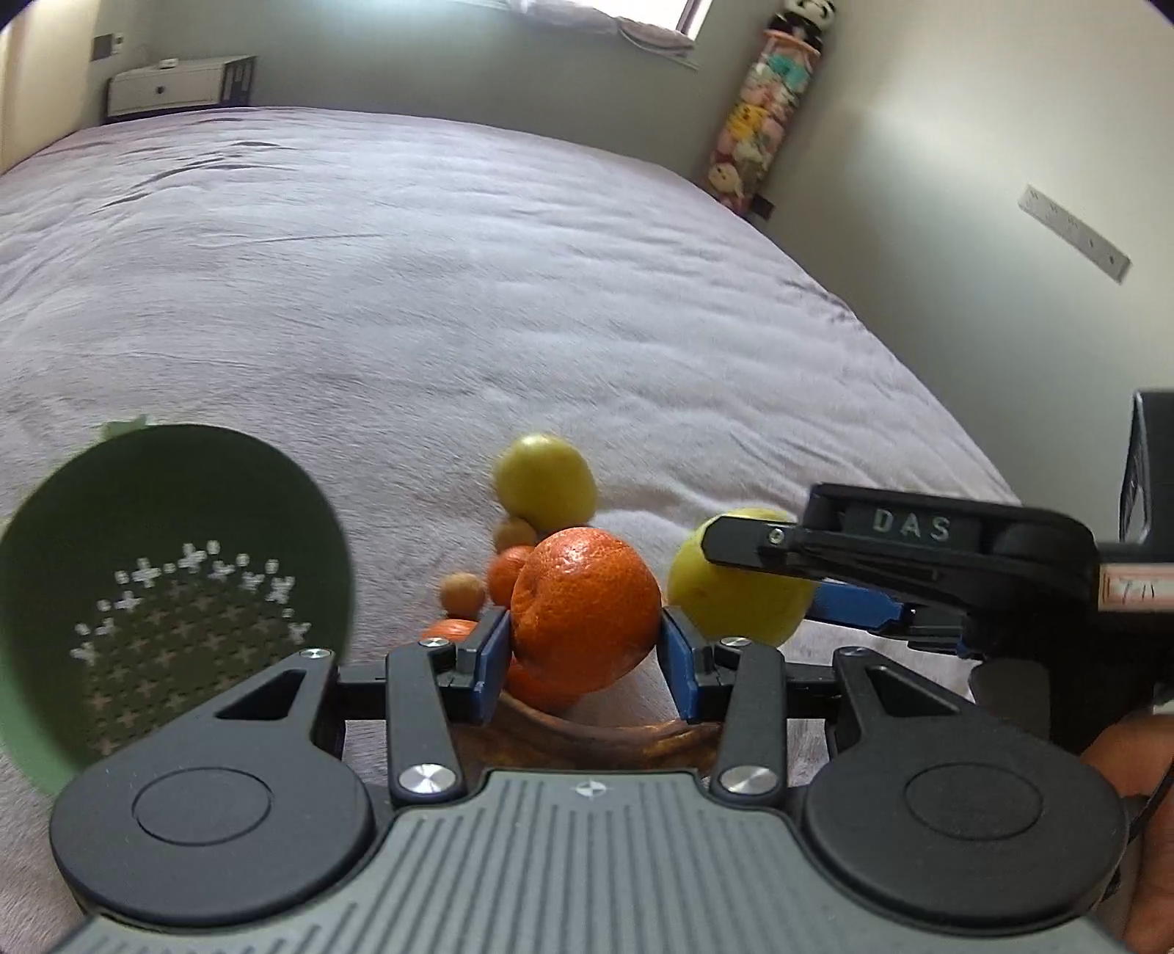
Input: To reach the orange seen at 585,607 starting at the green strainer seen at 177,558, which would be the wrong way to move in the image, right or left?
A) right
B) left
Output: B
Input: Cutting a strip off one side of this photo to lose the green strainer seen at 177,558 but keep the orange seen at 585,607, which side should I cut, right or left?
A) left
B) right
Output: A
